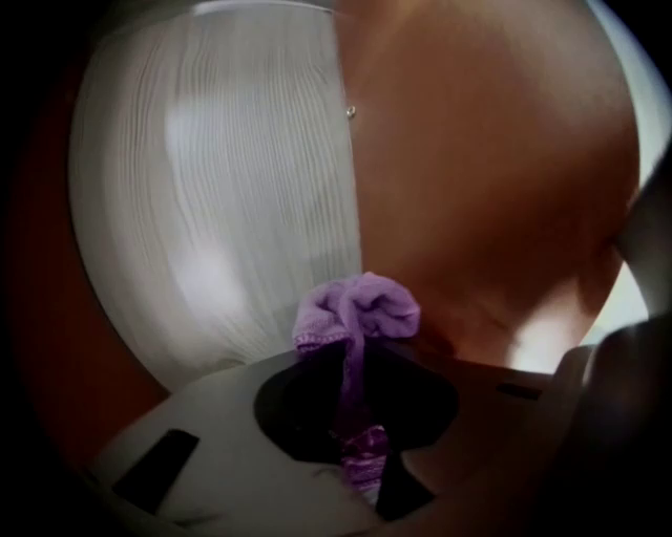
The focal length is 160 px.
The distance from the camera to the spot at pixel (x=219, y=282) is 8.2 cm.
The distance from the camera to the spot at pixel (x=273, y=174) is 8.0 cm.
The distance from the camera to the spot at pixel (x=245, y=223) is 8.1 cm.
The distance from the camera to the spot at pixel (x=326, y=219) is 10.3 cm.
